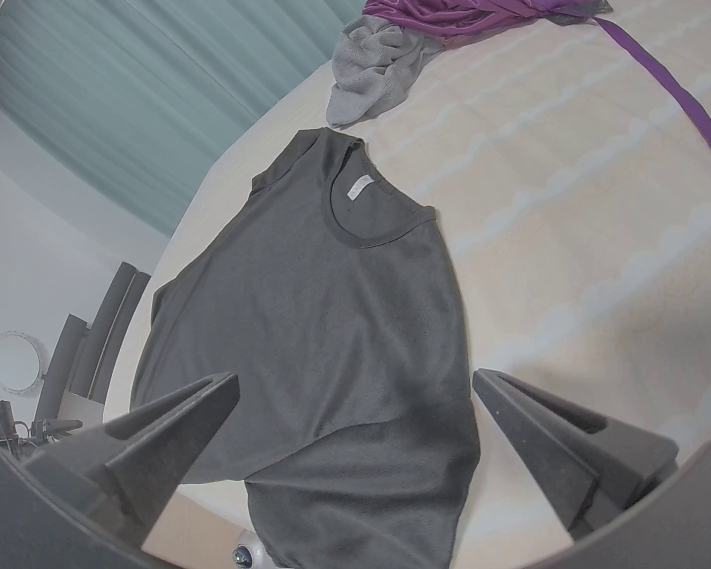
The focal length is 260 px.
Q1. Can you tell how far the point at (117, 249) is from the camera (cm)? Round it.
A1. approx. 174 cm

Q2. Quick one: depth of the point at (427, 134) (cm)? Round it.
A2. approx. 24 cm

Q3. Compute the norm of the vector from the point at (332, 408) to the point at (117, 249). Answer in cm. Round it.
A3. approx. 263 cm

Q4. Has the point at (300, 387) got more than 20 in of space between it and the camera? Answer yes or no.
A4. no

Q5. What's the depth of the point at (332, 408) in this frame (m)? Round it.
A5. approx. 0.16 m

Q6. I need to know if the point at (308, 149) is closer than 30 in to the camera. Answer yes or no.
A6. yes

